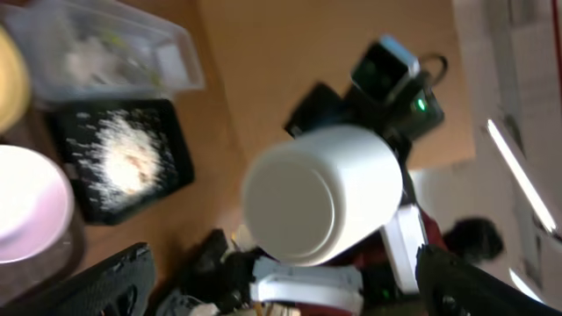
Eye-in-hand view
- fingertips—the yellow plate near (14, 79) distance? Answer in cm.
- The Euclidean distance from the gripper fingertips to the yellow plate near (14, 79) is 43.2 centimetres.
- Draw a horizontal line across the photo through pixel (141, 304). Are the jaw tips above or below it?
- The jaw tips appear above pixel (141, 304) in the photo.
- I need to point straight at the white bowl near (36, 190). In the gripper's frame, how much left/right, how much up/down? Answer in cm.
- Aligning the claw with the white bowl near (36, 190) in gripper coordinates takes 29.6 centimetres left and 11.2 centimetres down.
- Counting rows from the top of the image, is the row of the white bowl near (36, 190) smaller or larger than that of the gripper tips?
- The row number is smaller for the white bowl near (36, 190).
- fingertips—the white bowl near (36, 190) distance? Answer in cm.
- The Euclidean distance from the gripper fingertips to the white bowl near (36, 190) is 38.3 centimetres.
